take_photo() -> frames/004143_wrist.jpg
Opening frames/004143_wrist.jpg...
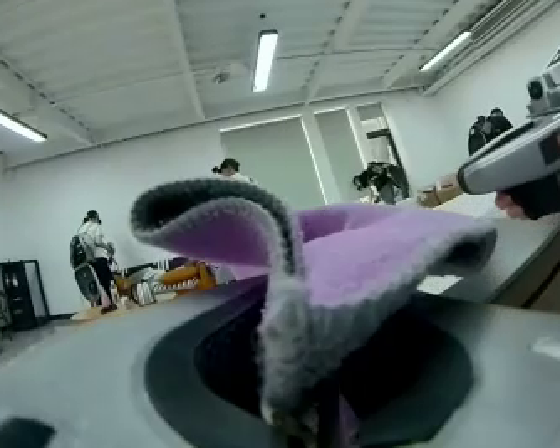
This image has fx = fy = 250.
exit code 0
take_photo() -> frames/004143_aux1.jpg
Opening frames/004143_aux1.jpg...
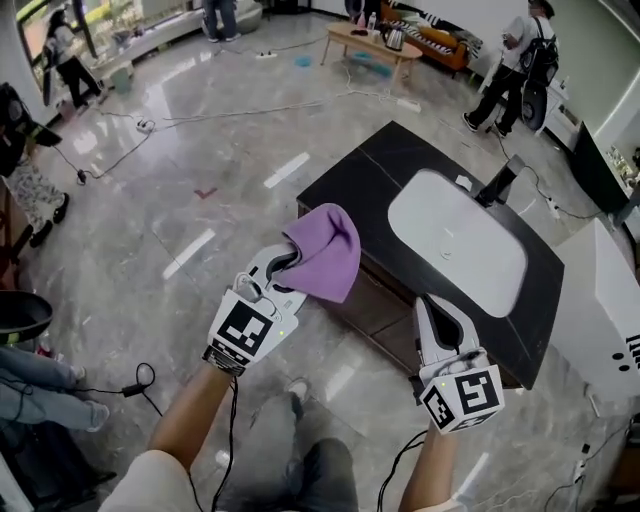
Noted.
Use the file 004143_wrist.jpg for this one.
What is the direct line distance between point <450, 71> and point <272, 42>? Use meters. 4.04 metres
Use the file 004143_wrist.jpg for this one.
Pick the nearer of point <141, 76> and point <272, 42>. Point <272, 42>
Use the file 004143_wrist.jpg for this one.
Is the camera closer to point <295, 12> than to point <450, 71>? Yes
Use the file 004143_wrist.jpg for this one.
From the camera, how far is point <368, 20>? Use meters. 2.35 metres
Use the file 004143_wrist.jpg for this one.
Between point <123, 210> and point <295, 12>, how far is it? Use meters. 3.75 metres
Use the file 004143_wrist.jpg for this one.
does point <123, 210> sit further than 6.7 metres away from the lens No
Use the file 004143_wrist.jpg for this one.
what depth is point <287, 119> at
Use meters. 4.32 metres
